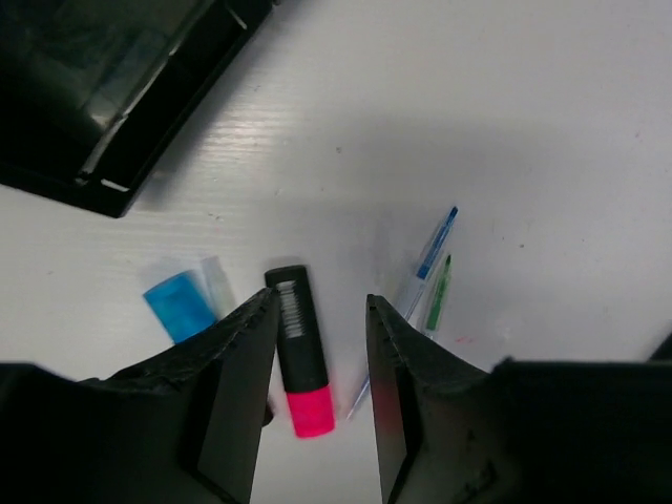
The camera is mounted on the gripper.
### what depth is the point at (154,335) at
23.9 centimetres.

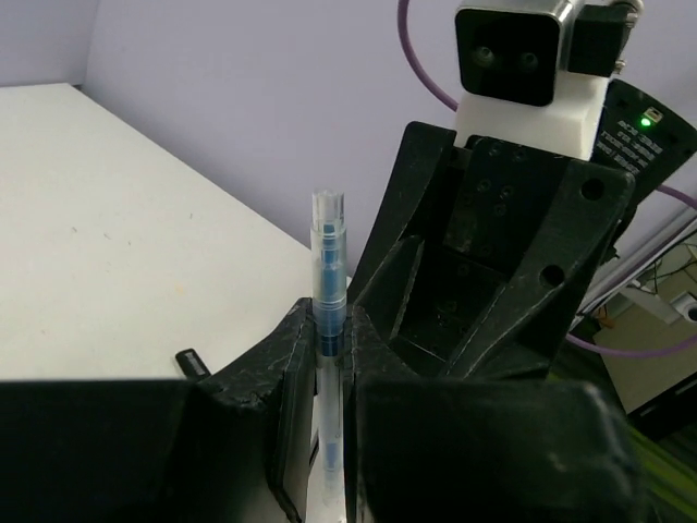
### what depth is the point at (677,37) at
55.4 centimetres.

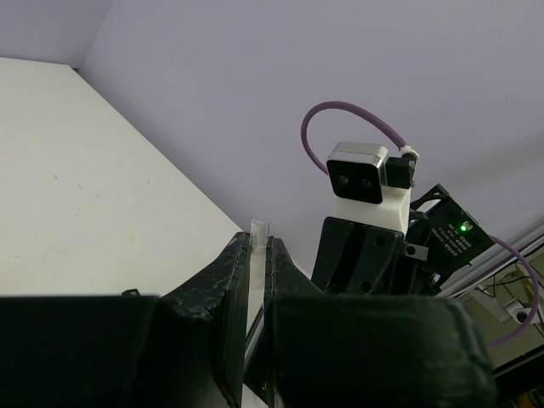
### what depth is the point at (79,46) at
77.4 centimetres.

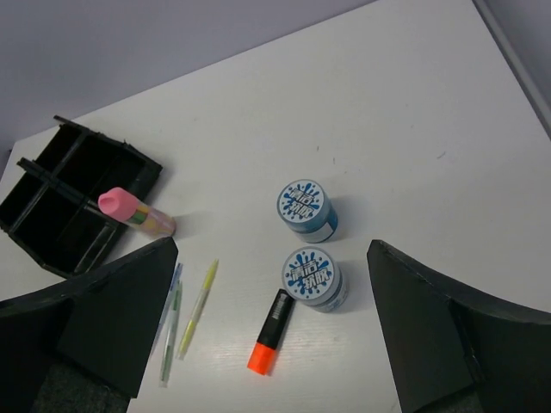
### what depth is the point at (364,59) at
57.5 centimetres.

